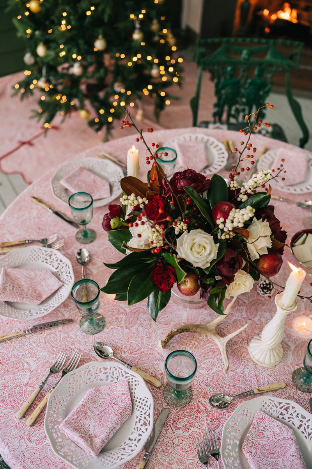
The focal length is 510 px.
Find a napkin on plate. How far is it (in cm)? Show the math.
Pixel: (98, 416)
Endpoints: (74, 441), (128, 383)
Apparent size = √((128 - 74)² + (441 - 383)²) = 79 px
True size ≈ 15.9 cm
Depth = focal length · true size / apparent size = 510 · 15.9 / 79 = 102.6 cm
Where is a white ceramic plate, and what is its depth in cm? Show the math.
Pixel: (93, 167)
Endpoints: (51, 181), (124, 175)
Apparent size = √((124 - 51)² + (181 - 175)²) = 73 px
True size ≈ 22.4 cm
Depth = focal length · true size / apparent size = 510 · 22.4 / 73 = 156.5 cm
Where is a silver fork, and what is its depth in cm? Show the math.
Pixel: (45, 400)
Endpoints: (27, 424), (79, 352)
Apparent size = √((79 - 27)² + (424 - 352)²) = 89 px
True size ≈ 19.5 cm
Depth = focal length · true size / apparent size = 510 · 19.5 / 89 = 111.7 cm
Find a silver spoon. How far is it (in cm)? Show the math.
Pixel: (226, 400)
Endpoints: (209, 403), (285, 383)
Apparent size = √((285 - 209)² + (403 - 383)²) = 79 px
True size ≈ 16.8 cm
Depth = focal length · true size / apparent size = 510 · 16.8 / 79 = 108.5 cm
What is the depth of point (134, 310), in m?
1.26
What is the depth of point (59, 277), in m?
1.30
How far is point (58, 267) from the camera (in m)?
1.31
